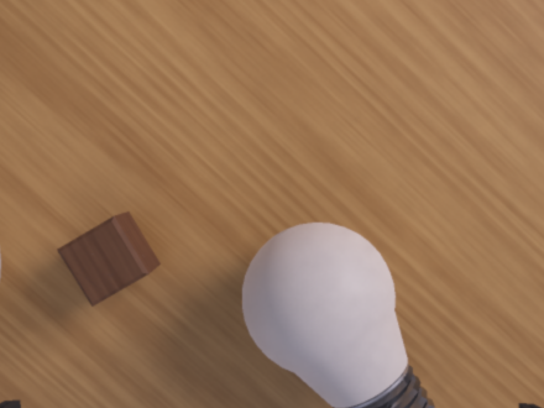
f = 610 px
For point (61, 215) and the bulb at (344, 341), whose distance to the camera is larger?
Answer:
point (61, 215)
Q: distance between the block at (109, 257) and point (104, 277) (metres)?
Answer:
0.006 m
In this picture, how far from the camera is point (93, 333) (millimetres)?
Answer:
195 mm
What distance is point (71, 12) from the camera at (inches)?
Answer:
7.4 in
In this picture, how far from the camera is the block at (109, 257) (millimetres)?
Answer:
173 mm
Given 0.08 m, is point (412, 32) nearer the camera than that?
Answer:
no
